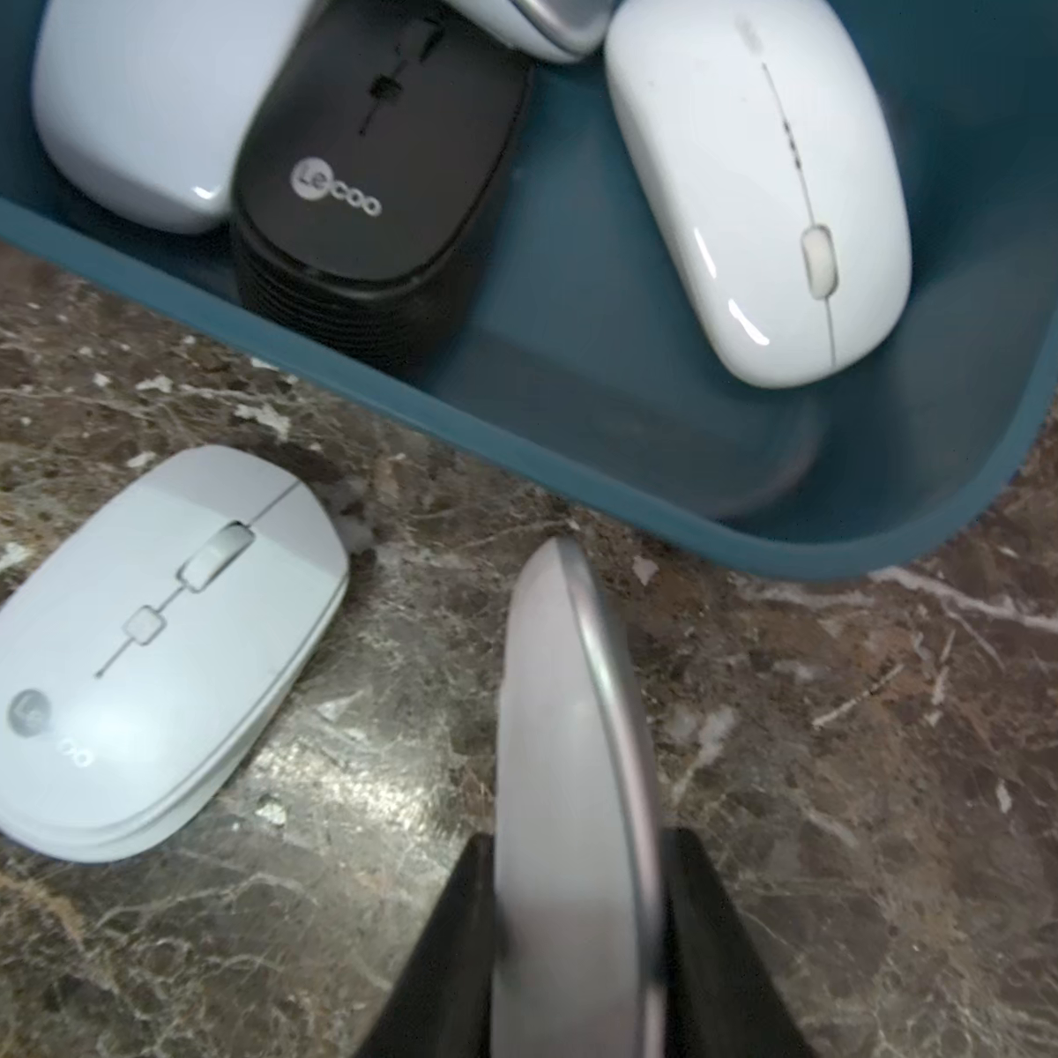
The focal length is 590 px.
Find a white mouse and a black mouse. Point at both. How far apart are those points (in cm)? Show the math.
White mouse: pixel (128, 674), depth ≈ 12.8 cm
Black mouse: pixel (375, 160), depth ≈ 13.8 cm
Gap across the image ≈ 12.0 cm
Depth gap = 13.8 - 12.8 = 1.0 cm
Straight-line distance = √(gap across the image² + depth gap²) = √(12.0² + 1.0²) = 12.0 cm
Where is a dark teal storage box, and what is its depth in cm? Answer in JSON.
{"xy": [815, 482], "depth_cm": 16.2}
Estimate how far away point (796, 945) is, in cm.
16.6
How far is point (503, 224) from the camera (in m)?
0.169
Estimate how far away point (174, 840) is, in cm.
15.5
